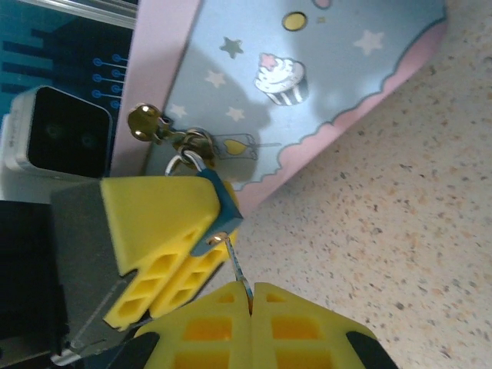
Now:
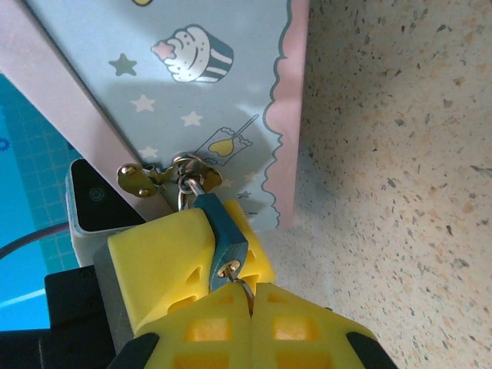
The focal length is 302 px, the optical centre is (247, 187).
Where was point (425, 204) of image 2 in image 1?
[363, 190]
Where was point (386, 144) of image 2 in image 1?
[346, 147]
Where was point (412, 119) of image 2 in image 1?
[370, 131]
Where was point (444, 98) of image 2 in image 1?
[394, 120]
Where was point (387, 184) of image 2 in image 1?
[339, 176]
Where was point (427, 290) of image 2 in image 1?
[348, 255]
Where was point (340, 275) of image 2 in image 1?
[274, 255]
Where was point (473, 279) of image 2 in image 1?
[382, 241]
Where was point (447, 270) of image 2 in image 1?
[367, 237]
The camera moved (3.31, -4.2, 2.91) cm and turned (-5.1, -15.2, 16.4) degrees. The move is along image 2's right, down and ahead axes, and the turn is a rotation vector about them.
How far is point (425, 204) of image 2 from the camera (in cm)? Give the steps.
Same point in image 1: (363, 190)
Lens distortion: small
Without the rotation = (363, 190) rotated by (5.1, 15.2, -16.4) degrees = (460, 111)
Disparity in y = 111 - 204 = -93 px
Pixels from centre = 111 - 187 = -76 px
Depth = (focal length * move down - pixels from centre * move ahead) / disparity = (302 * (-4.2) - (-76) * 2.91) / (-93) = (-1268.4 - (-221.16)) / (-93) = -1047.24 / (-93) = 11.3 cm
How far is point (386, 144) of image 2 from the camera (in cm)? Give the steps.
Same point in image 1: (346, 147)
Lens distortion: small
Without the rotation = (346, 147) rotated by (5.1, 15.2, -16.4) degrees = (425, 69)
Disparity in y = 69 - 144 = -75 px
Pixels from centre = 69 - 187 = -118 px
Depth = (focal length * move down - pixels from centre * move ahead) / disparity = (302 * (-4.2) - (-118) * 2.91) / (-75) = (-1268.4 - (-343.38)) / (-75) = -925.02 / (-75) = 12.3 cm
